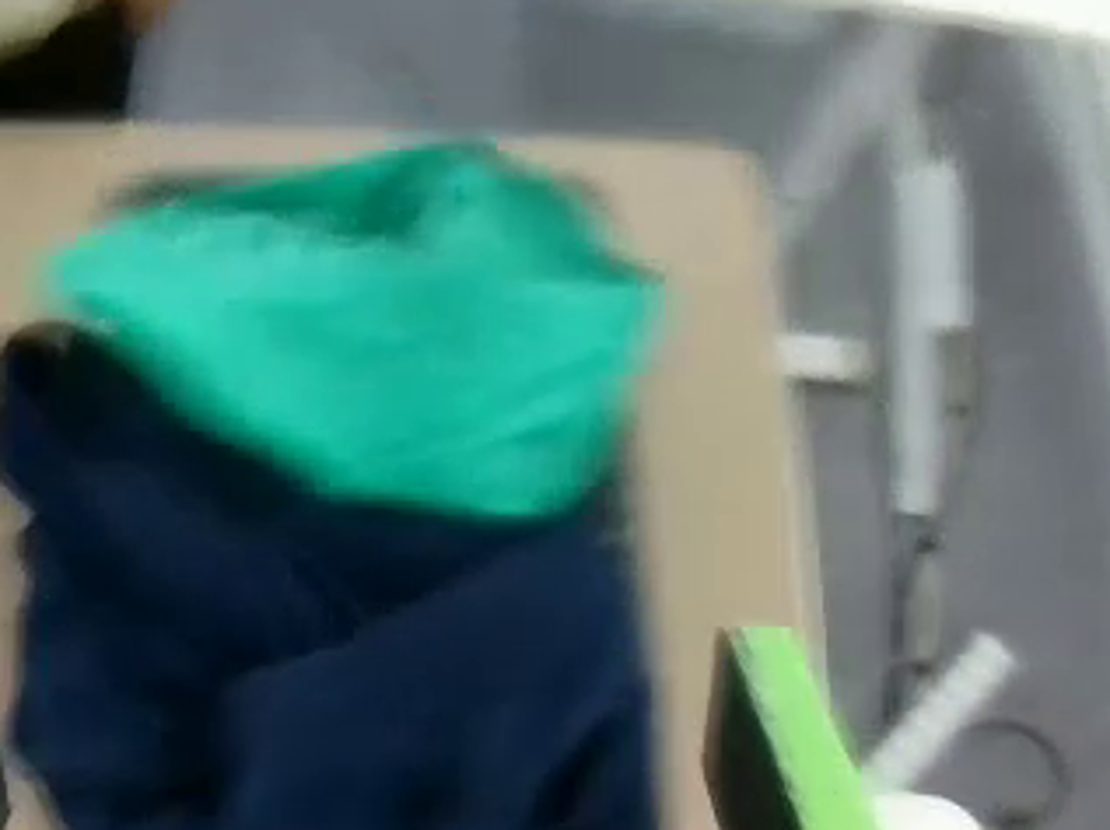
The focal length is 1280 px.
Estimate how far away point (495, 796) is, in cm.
41.9
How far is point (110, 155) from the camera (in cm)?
68.9
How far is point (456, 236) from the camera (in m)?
0.507
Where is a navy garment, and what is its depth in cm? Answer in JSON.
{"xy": [351, 723], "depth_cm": 42.5}
